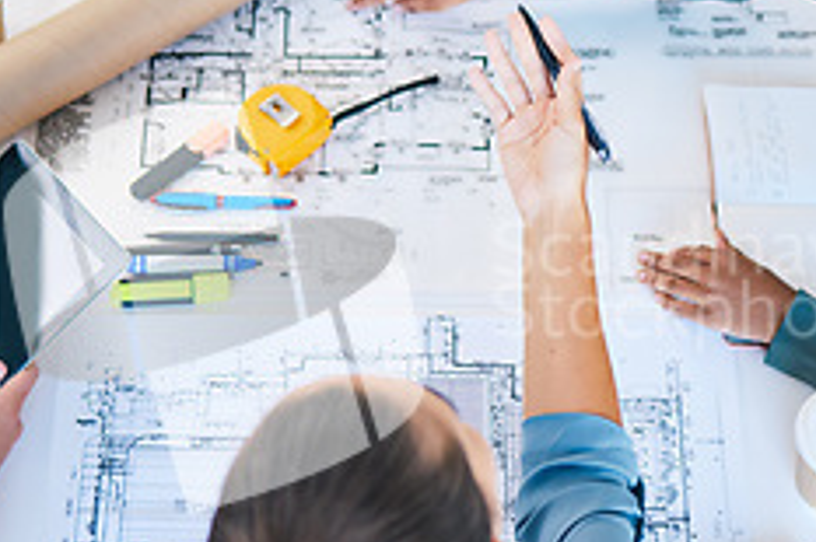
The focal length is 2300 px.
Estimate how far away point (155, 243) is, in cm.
210.7
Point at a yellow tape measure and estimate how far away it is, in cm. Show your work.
Position in the image: (299, 124)
Edges: (239, 138), (439, 78)
Size in pixels = sqrt((439 - 239)^2 + (138 - 78)^2) = 209 px
True size: about 19.2 cm
Depth = focal length * true size / size in pixels = 2300 * 19.2 / 209 = 211.3 cm
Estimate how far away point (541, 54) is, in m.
2.07
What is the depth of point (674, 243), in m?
2.11
